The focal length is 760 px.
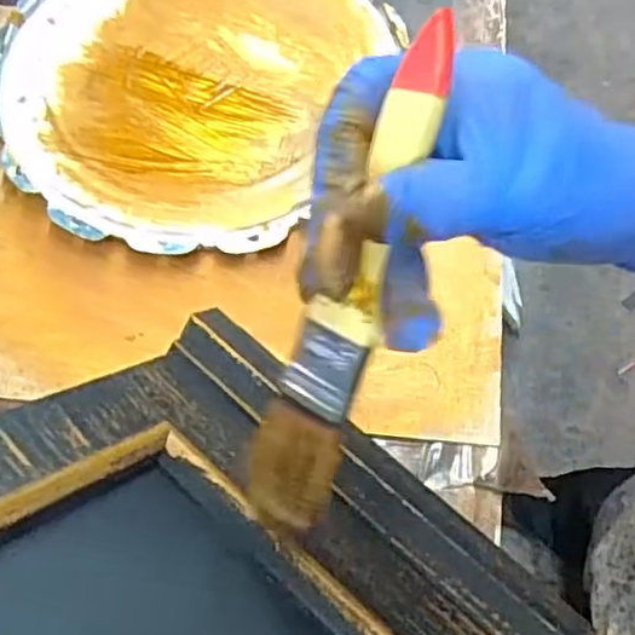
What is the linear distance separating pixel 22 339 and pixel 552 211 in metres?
0.385

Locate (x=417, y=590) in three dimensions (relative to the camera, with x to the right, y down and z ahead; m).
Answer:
(0.037, 0.097, 0.277)

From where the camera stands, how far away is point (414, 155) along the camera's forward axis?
20.4cm

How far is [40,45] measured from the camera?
0.573m

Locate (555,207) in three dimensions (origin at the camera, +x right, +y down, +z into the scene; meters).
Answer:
(0.068, -0.031, 0.208)

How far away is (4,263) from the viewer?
516 millimetres

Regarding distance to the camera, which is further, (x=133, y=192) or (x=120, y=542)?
(x=133, y=192)

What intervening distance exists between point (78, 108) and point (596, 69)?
121.1 cm

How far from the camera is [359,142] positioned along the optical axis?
20.4cm

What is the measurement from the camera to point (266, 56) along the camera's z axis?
57.0 centimetres

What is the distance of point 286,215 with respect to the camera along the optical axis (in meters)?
0.515

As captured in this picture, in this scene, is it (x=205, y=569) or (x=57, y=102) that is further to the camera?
(x=57, y=102)

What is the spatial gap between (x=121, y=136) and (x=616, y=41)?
126.9cm

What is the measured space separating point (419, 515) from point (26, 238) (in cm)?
34.9

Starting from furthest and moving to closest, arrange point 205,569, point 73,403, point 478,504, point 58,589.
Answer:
point 478,504 → point 73,403 → point 205,569 → point 58,589

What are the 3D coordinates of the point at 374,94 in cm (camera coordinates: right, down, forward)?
(1.6, -6.1, 20.2)

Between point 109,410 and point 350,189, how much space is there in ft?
0.425

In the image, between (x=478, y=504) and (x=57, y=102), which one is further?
(x=57, y=102)

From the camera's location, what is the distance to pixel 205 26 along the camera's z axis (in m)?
0.581

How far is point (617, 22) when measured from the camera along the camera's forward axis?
1.490m

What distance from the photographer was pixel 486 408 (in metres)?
0.471

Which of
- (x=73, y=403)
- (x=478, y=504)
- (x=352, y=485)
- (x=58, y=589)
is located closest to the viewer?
(x=58, y=589)

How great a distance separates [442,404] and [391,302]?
269 mm
